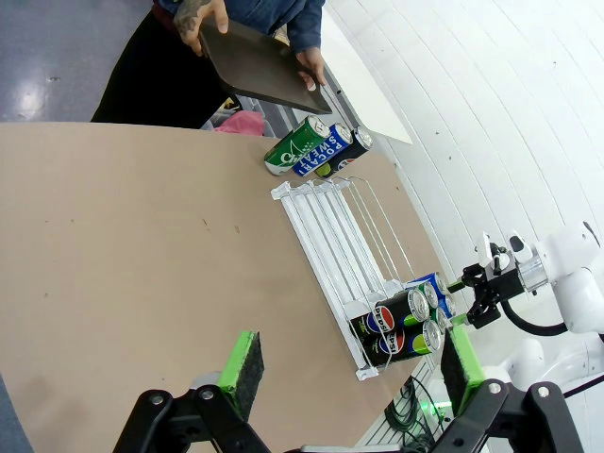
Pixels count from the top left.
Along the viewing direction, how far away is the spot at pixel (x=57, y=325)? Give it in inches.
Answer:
10.8 in
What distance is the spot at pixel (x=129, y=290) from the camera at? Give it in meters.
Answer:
0.353 m
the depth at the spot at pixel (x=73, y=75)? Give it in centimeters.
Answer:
137.2 cm
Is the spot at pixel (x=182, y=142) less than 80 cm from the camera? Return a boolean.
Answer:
True
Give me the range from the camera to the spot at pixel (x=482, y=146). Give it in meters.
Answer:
1.698 m
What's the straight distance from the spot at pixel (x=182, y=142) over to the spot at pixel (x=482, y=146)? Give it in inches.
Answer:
67.9 in
